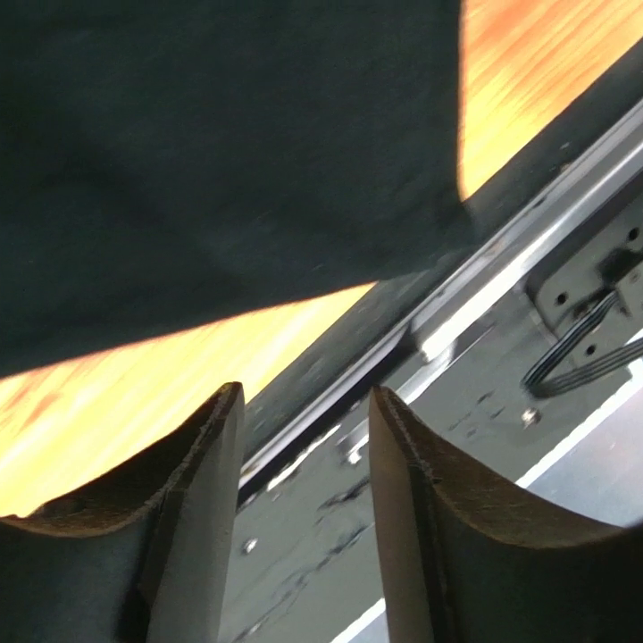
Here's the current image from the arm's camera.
Query: Distance, please: fingertips to the t-shirt at column 65, row 174. [cm] Just the number.
Result: 9.5
